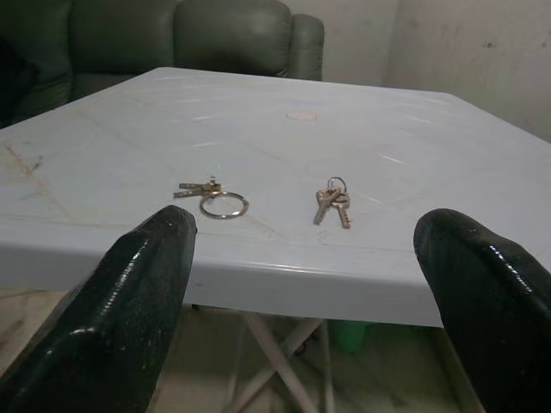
Question: If I'm looking through this camera, how far away is the surface at (25, 156)? Tell me briefly.
Answer: The depth is 0.371 meters.

Question: quick q: the surface at (196, 120) under 0.3 meters from the cam?
Answer: No

Question: The surface at (506, 73): less than 0.6 meters from camera?
Answer: No

Question: Can you measure the surface at (196, 120) to the surface at (202, 262)? Tell me briefly.
Answer: It's about 0.340 meters.

Question: If I'm looking through this camera, how far away is the surface at (276, 286)? Tell me briefly.
Answer: It's about 0.238 meters away.

Question: Could you figure out which of the surface at (164, 291) and the surface at (202, 262) is farther away? Tell me briefly.
Answer: The surface at (202, 262) is the more distant one.

